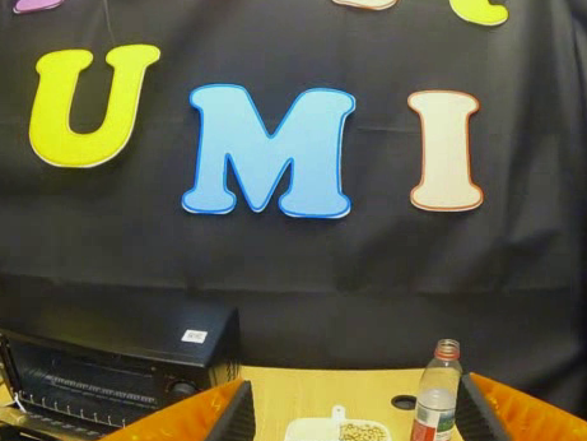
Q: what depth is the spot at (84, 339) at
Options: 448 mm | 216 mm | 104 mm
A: 448 mm
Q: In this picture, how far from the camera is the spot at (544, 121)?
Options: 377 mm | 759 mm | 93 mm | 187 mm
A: 759 mm
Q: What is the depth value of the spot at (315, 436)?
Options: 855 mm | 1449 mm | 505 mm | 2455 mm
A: 505 mm
